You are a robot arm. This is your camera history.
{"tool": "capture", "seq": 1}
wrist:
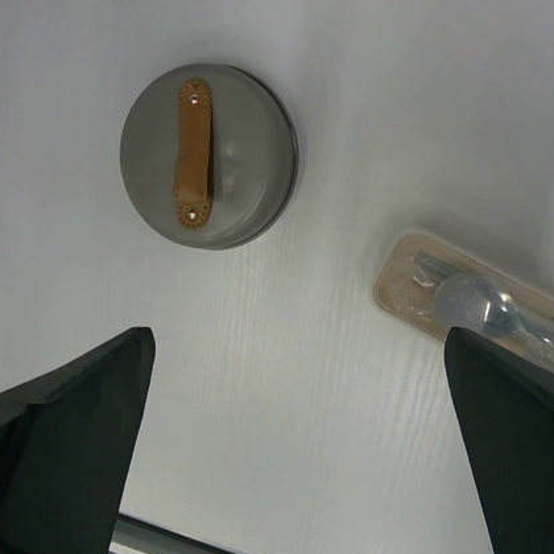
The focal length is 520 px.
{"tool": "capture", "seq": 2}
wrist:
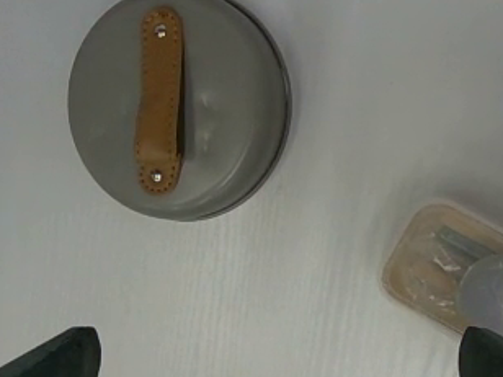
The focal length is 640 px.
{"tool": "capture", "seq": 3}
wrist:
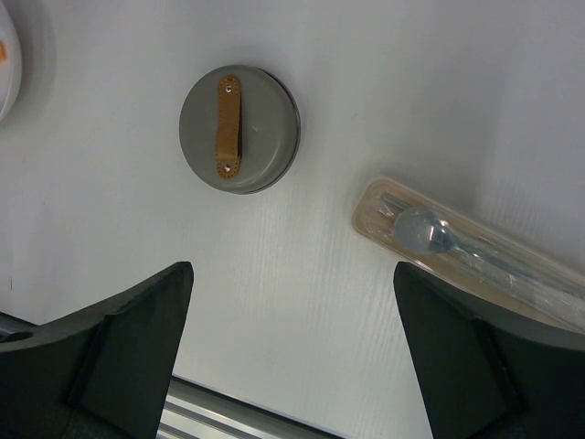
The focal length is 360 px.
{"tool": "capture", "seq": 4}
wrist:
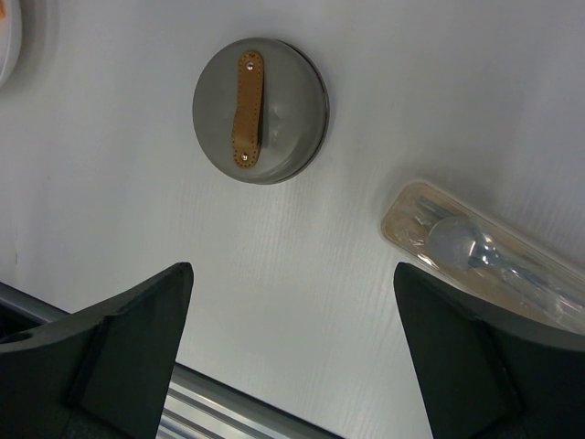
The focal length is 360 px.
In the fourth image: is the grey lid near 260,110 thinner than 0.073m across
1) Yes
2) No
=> 2
